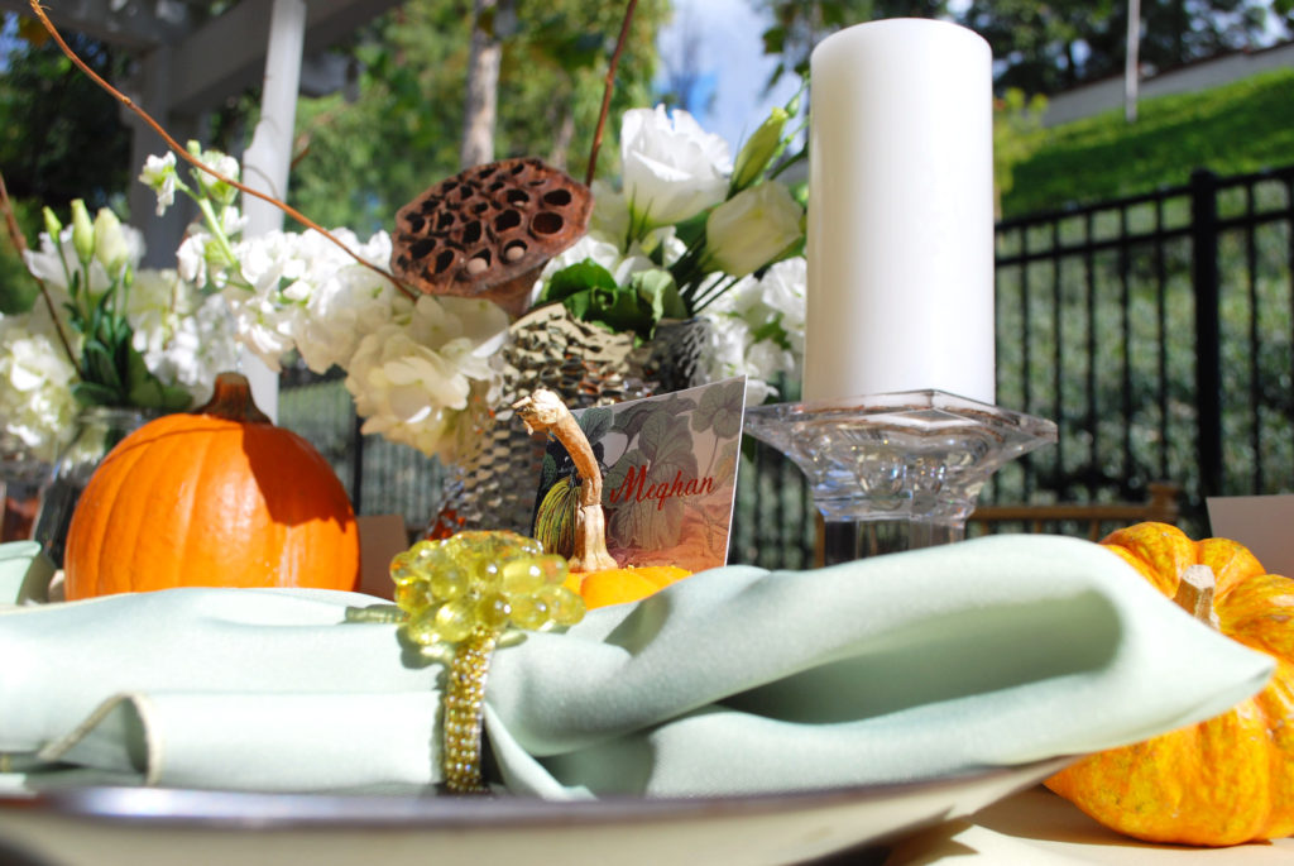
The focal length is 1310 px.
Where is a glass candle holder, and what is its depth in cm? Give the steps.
Position in the image: (896, 463)
Edge pixels: (751, 434), (1054, 441)
Apparent size = sqrt((1054 - 751)^2 + (441 - 434)^2) = 303 px
True size: about 11.1 cm
Distance = focal length * true size / apparent size = 1310 * 11.1 / 303 = 48.0 cm
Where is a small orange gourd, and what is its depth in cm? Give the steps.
Position in the image: (211, 507)
Edge pixels: (71, 521), (345, 497)
Apparent size = sqrt((345 - 71)^2 + (521 - 497)^2) = 275 px
True size: about 12.7 cm
Distance = focal length * true size / apparent size = 1310 * 12.7 / 275 = 60.5 cm
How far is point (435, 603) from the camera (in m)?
0.358
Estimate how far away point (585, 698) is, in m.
0.333
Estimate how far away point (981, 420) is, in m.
0.461
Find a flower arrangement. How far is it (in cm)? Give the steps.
Position in the image: (602, 278)
Edge pixels: (234, 320), (799, 242)
Apparent size = sqrt((799 - 234)^2 + (320 - 242)^2) = 570 px
True size: about 26.3 cm
Distance = focal length * true size / apparent size = 1310 * 26.3 / 570 = 60.4 cm
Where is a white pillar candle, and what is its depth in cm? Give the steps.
Position in the image: (900, 213)
Edge pixels: (897, 388), (902, 18)
Apparent size = sqrt((902 - 897)^2 + (388 - 18)^2) = 370 px
True size: about 13.4 cm
Distance = focal length * true size / apparent size = 1310 * 13.4 / 370 = 47.4 cm
